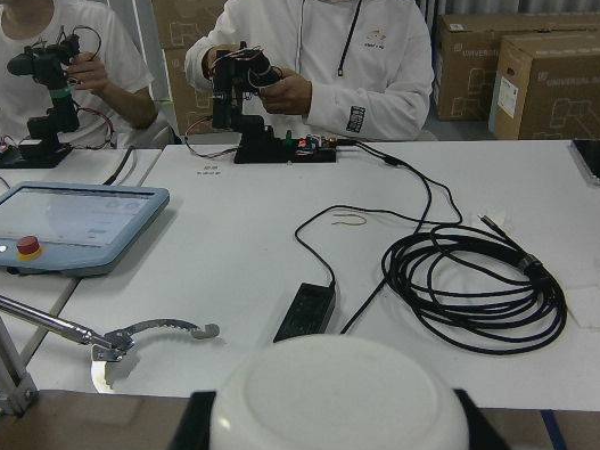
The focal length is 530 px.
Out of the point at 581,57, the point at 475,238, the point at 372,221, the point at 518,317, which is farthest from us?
the point at 581,57

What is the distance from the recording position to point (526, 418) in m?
0.442

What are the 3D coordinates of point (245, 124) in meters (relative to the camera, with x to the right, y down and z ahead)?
(-0.104, -0.191, 1.010)

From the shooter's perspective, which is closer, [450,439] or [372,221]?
[450,439]

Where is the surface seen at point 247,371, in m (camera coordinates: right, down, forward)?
(-0.013, 0.036, 0.129)

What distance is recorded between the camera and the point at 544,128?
2.433m

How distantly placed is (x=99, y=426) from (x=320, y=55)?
1.021 metres

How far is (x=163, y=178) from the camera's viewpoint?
986 millimetres

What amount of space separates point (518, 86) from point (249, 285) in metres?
2.115

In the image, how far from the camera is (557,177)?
36.25 inches

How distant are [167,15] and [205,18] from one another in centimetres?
18.6

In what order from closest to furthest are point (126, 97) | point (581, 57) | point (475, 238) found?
point (475, 238) → point (126, 97) → point (581, 57)

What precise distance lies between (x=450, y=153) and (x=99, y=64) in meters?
0.757

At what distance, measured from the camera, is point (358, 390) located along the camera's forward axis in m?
0.122

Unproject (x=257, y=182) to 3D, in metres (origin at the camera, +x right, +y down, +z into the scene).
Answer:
(-0.076, -0.076, 0.953)

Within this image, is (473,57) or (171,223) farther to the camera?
(473,57)

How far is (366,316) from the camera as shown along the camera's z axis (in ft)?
2.170

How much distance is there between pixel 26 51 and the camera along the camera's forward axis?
0.979m

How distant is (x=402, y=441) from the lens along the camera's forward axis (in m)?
0.108

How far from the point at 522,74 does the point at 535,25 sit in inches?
19.32

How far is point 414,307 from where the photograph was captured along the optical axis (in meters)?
0.662

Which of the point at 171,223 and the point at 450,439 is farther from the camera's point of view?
the point at 171,223

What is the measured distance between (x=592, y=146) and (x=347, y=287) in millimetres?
597
